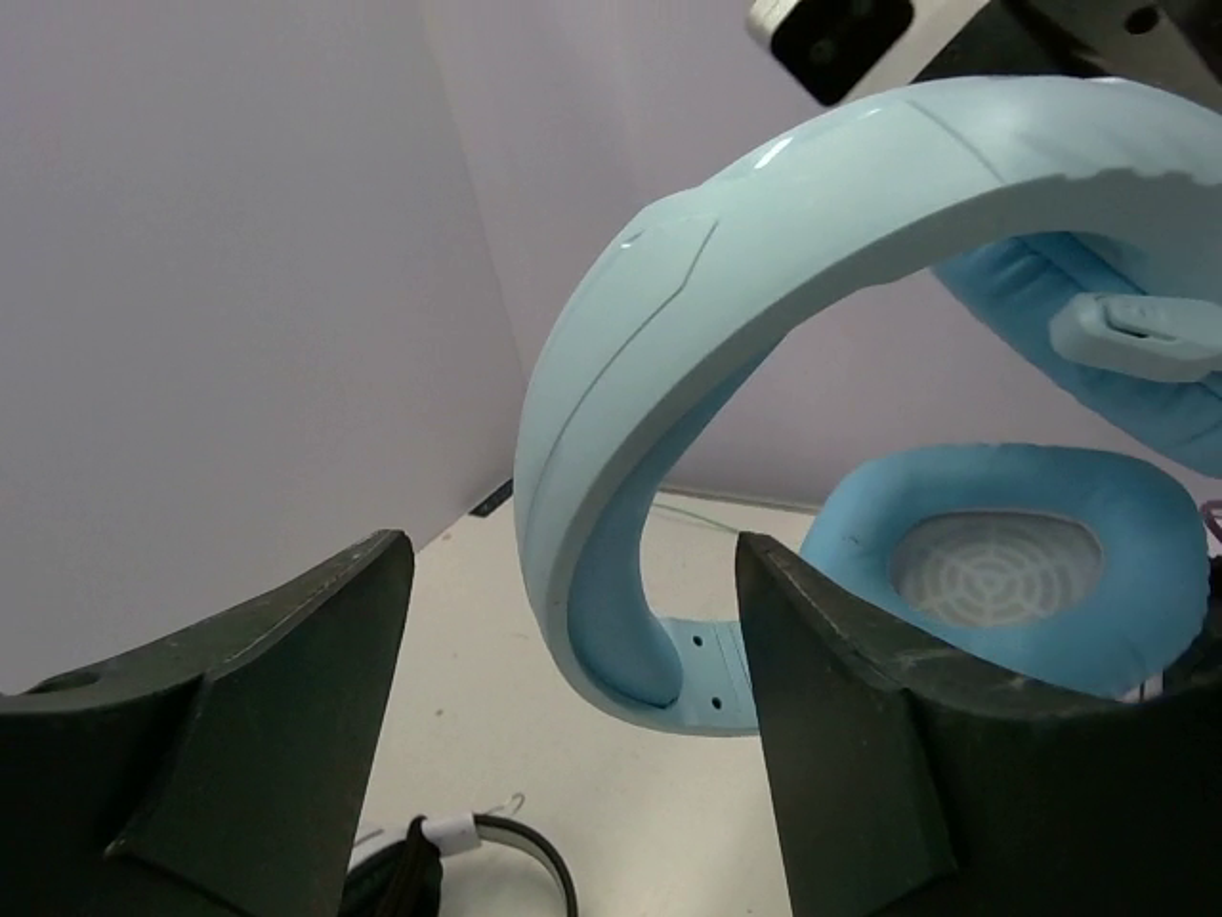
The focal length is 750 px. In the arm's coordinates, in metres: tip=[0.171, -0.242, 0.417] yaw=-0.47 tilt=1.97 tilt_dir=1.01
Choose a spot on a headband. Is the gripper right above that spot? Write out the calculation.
Headband: at (631, 365)
Going straight down, the gripper lands at: (569, 550)
Gap right in the picture ≈ 0.019 m
Gap up in the picture ≈ 0.001 m
Picture right, in the arm's axes = (cos(yaw), sin(yaw)) = (cos(-0.47), sin(-0.47)) = (0.892, -0.453)
Picture up, in the arm's axes = (-sin(yaw), cos(yaw)) = (0.453, 0.892)
Move = gap right × picture right + gap up × picture up = 0.019 × (0.892, -0.453) + 0.001 × (0.453, 0.892) = (0.017, -0.008) m
Goal = tip + move = (0.171, -0.242) + (0.017, -0.008) = (0.188, -0.250) m
Length of the move = √(0.017² + (-0.008)²) = 0.019 m
Lined up (within 0.02 m)? 0.019 < 0.02, so yes
